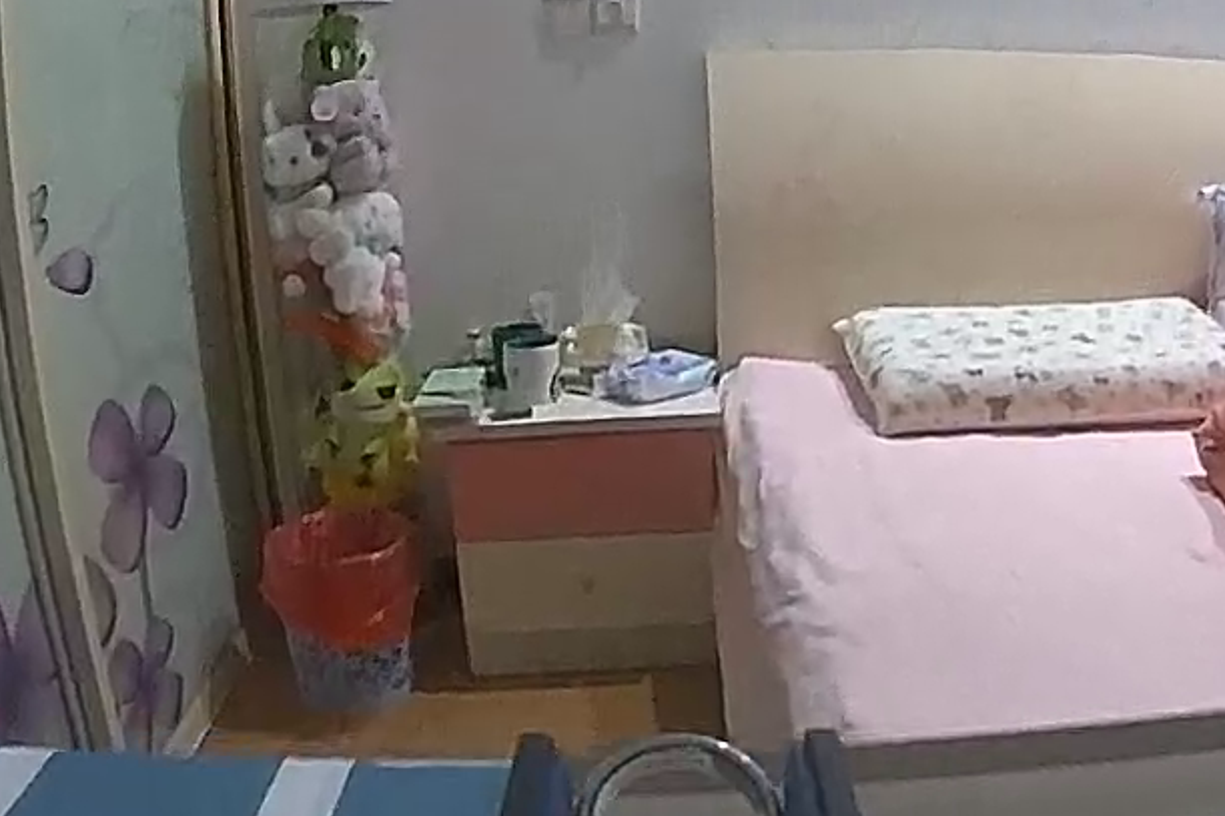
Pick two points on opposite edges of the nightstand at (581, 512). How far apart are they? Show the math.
Actual size ~ 47.1 cm
Endpoints: (575, 395), (590, 671)
Size in pixels = sqrt((590 - 575)**2 + (671 - 395)**2) = 276 px
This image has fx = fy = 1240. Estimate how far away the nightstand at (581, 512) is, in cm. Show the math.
Distance from the camera = focal length * actual size / size in pixels = 1240 * 47.1 / 276 = 211.6 cm
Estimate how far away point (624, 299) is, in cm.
219.8
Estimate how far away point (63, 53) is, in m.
1.475
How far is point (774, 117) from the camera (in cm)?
212.2
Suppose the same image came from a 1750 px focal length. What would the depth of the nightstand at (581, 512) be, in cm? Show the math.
Distance from the camera = focal length * actual size / size in pixels = 1750 * 47.1 / 276 = 298.6 cm
